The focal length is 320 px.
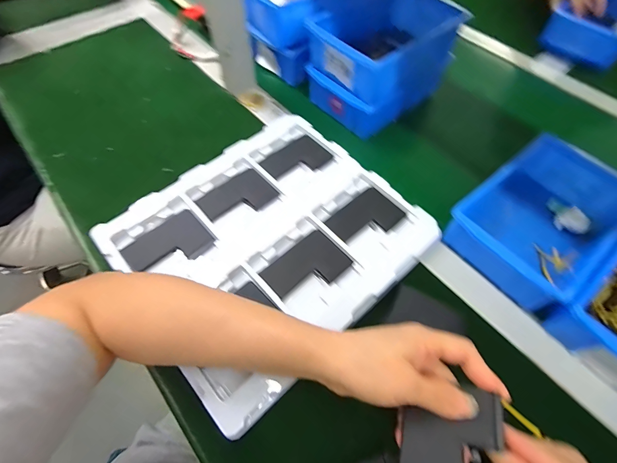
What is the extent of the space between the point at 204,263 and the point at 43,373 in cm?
17.5

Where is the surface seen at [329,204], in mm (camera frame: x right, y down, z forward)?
(27, -34, 405)

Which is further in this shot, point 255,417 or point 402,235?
point 402,235

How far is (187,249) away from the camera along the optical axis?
37.0 centimetres

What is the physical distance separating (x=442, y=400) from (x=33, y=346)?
0.921 feet

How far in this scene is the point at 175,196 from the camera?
0.40 m

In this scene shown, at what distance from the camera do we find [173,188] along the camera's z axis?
409 mm

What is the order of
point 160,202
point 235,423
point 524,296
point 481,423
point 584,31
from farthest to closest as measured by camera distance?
point 584,31 > point 160,202 > point 524,296 > point 235,423 > point 481,423

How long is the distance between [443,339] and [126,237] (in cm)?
35.6

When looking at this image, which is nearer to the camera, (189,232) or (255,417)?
(255,417)

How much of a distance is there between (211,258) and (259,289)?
0.219 ft

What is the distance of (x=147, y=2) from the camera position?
723 mm

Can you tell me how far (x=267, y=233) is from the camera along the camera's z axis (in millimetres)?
382

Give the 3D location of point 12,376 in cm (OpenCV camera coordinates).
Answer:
(-17.9, 8.8, 19.1)

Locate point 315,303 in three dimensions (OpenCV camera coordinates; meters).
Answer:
(0.007, 0.078, 0.342)

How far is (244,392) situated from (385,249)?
213 millimetres

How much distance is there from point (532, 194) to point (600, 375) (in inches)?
9.18

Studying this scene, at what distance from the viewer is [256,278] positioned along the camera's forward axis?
35.5 cm

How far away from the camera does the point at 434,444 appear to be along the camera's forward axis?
0.22 meters

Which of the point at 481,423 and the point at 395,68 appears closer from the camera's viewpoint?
the point at 481,423

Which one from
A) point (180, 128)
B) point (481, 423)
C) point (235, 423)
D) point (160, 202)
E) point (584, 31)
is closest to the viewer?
point (481, 423)

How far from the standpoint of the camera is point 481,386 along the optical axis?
0.762 ft

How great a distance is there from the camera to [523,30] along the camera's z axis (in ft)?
2.34
